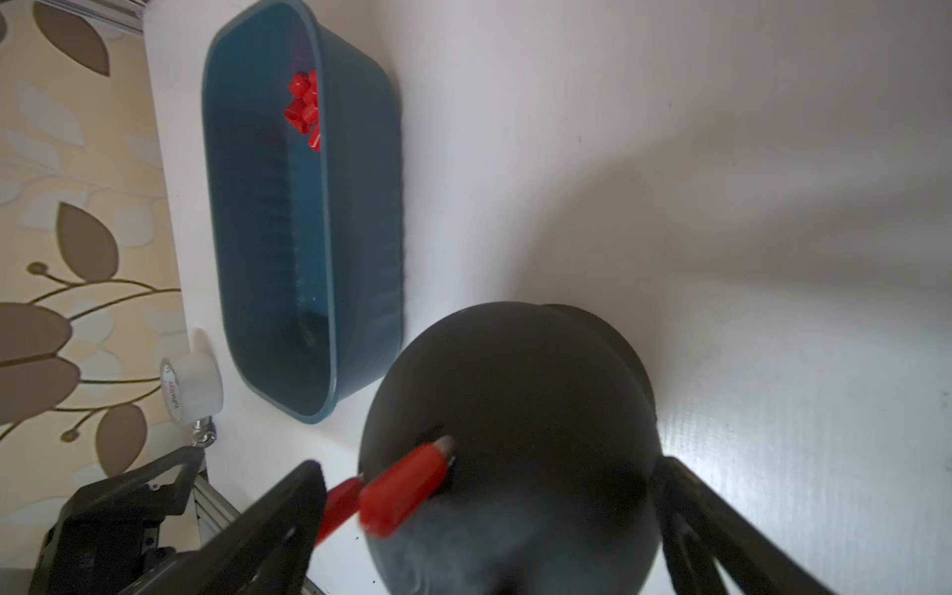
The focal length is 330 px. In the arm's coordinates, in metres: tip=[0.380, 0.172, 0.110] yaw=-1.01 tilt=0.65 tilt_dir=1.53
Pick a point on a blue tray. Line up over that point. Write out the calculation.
Blue tray: pixel (305, 209)
Going straight down, the gripper lands at: (486, 481)
Gap right in the picture ≈ -0.266 m
Gap up in the picture ≈ 0.097 m
Picture right, in the arm's axes = (cos(yaw), sin(yaw)) = (cos(-1.01), sin(-1.01)) = (0.532, -0.847)
Picture up, in the arm's axes = (-sin(yaw), cos(yaw)) = (0.847, 0.532)
Move = gap right × picture right + gap up × picture up = -0.266 × (0.532, -0.847) + 0.097 × (0.847, 0.532) = (-0.059, 0.277) m
Target = tip + move = (0.380, 0.172) + (-0.059, 0.277) = (0.321, 0.449) m
Length of the move = √((-0.059)² + 0.277²) = 0.283 m
Lined up already (within 0.02 m)? 0.283 ≥ 0.02, so no
